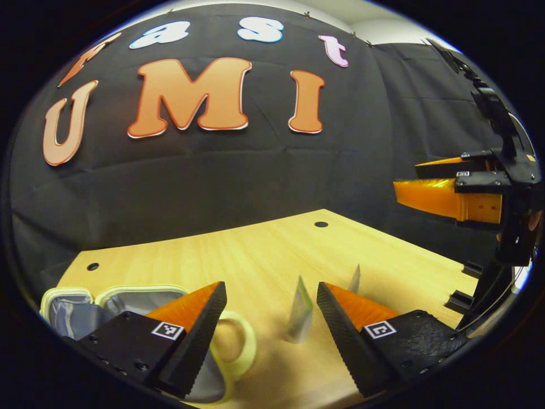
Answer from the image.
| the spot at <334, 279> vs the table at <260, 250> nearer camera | spot at <334, 279> |
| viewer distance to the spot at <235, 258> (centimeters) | 48 |
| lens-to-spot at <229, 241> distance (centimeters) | 58 |
